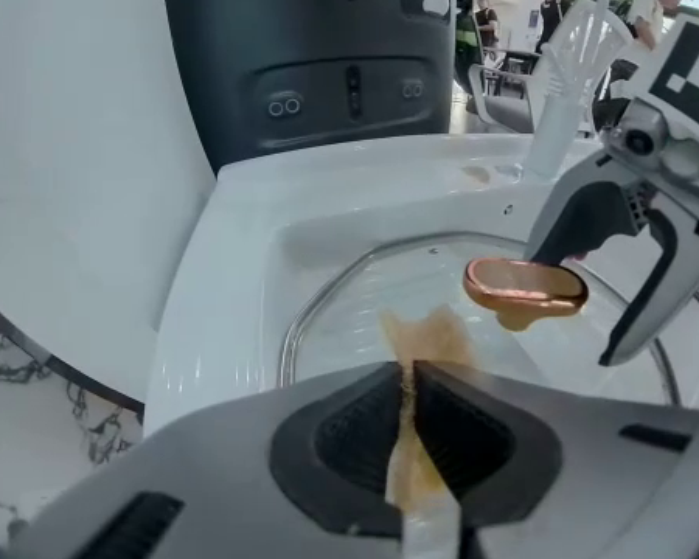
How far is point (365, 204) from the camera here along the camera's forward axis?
0.236 metres

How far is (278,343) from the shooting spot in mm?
174

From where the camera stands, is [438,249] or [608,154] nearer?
[608,154]

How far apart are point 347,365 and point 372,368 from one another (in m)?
0.082

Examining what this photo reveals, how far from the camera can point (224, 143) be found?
32.4 cm

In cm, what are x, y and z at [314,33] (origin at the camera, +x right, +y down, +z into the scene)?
(-7.3, -34.9, 23.3)

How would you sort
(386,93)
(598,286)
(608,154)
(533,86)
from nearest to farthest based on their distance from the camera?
(608,154), (598,286), (386,93), (533,86)

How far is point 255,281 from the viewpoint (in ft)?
0.614

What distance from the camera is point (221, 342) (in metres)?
0.151

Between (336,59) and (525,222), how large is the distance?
0.384 meters

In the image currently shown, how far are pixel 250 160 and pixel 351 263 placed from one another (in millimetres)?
185

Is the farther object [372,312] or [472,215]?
[472,215]

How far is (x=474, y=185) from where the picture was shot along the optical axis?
9.53 inches

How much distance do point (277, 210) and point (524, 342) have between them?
268 mm

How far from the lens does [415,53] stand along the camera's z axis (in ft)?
0.943

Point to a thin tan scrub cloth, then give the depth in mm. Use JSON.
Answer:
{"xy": [427, 351], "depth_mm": 118}

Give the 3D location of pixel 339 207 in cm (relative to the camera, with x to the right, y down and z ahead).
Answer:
(-1.2, -7.4, 23.6)

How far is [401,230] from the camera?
0.833 ft
